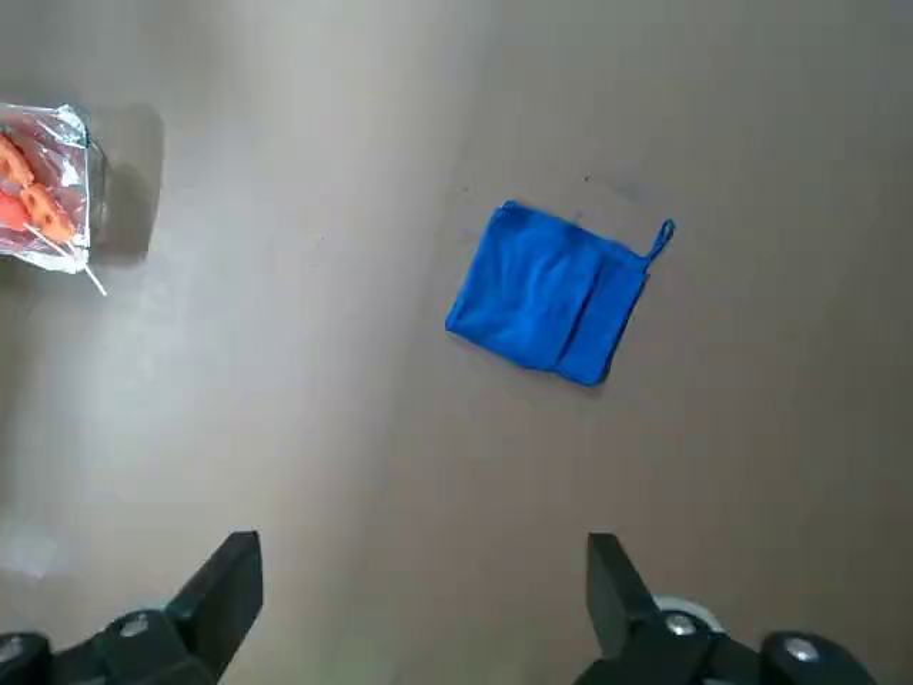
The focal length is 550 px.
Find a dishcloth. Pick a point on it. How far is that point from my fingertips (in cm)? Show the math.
Where the fingertips would meet: at (428, 538), depth ≈ 15.6 cm
Dishcloth: at (549, 293), depth ≈ 56.3 cm
Ahead = object depth − fingertip depth = 56.3 − 15.6 = 40.7 cm
Right of the fingertips ≈ 10.2 cm
Down from the fingertips ≈ -10.7 cm
Total distance = √(ahead² + right² + down²) = √(40.7² + 10.2² + (-10.7)²) = 43.3 cm
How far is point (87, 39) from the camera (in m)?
0.55
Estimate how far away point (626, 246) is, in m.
0.56
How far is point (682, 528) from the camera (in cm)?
60.8
